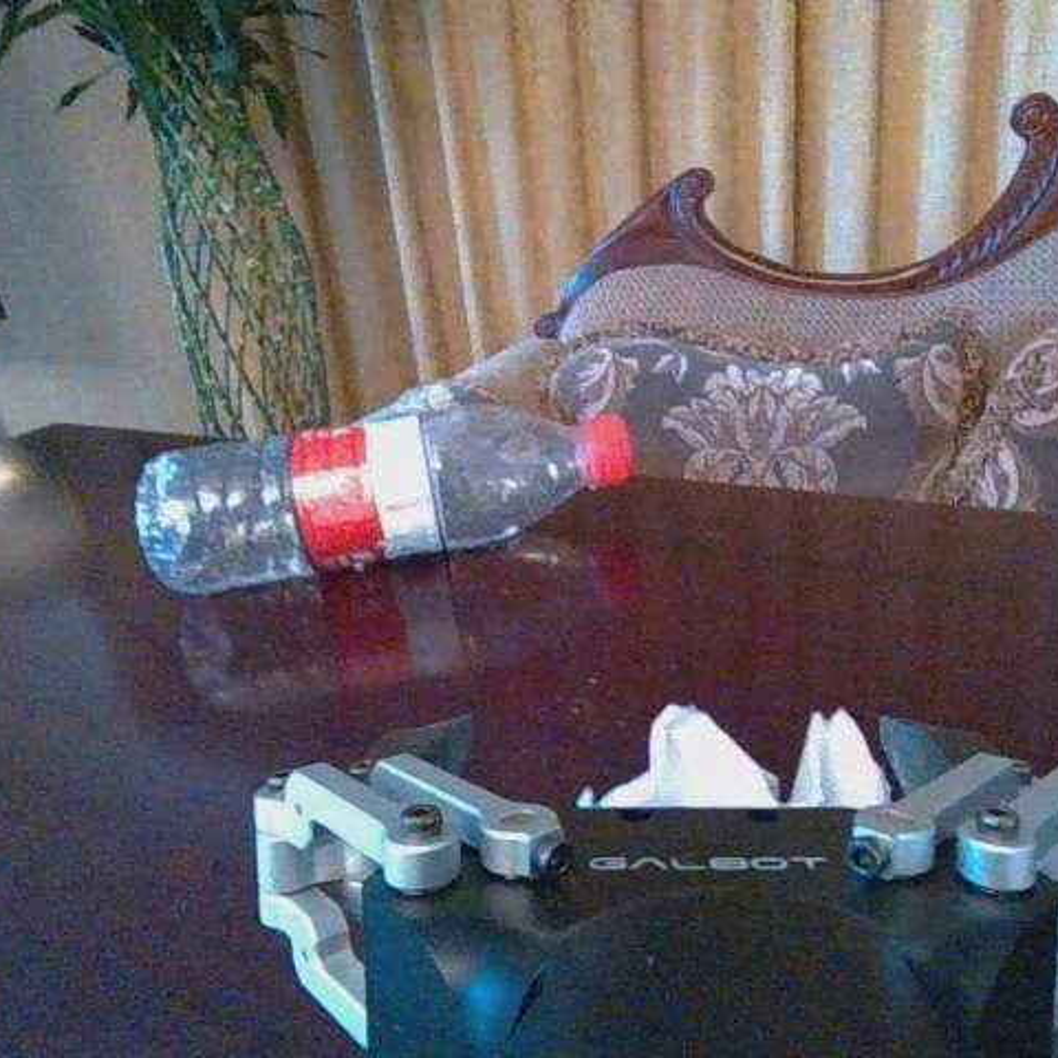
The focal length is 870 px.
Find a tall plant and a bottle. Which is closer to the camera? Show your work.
Tall plant: at (197, 65), depth ≈ 166.2 cm
Bottle: at (236, 512), depth ≈ 34.9 cm
Depths: 34.9 < 166.2
Answer: bottle
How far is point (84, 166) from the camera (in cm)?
231.6
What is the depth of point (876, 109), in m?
1.839
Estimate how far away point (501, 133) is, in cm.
219.2
